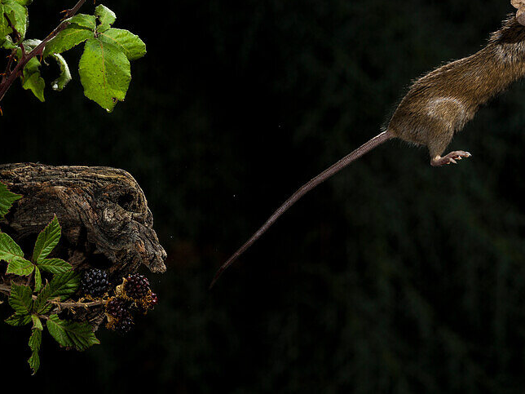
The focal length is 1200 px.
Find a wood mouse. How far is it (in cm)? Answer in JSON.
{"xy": [469, 84], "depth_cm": 47.1}
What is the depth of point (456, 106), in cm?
47.0
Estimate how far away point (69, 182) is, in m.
0.469
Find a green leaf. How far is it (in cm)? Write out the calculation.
Pixel: (104, 72)
Edge pixels: (99, 35), (110, 110)
Apparent span = sqrt((110 - 99)^2 + (110 - 35)^2) = 76 px
Real span: about 2.7 cm
Depth = focal length * real span / apparent span = 1200 * 2.7 / 76 = 42.6 cm
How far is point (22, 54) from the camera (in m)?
0.463
